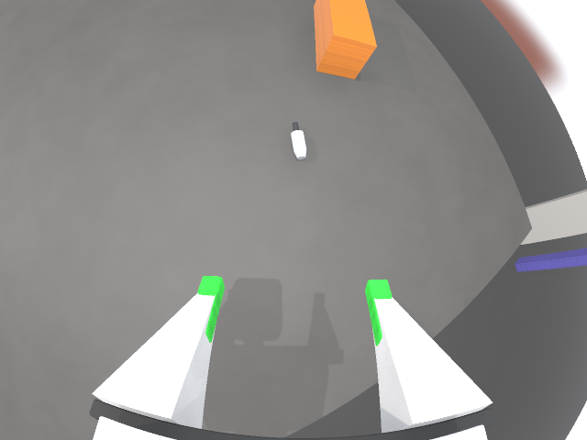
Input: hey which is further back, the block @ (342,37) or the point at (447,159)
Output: The point at (447,159).
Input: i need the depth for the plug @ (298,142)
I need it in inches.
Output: Approximately 9.0 in.
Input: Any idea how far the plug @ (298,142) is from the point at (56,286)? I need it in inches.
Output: Approximately 9.9 in.
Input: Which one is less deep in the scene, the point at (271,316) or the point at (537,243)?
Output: The point at (271,316).
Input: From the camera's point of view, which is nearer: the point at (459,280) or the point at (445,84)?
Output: The point at (459,280).
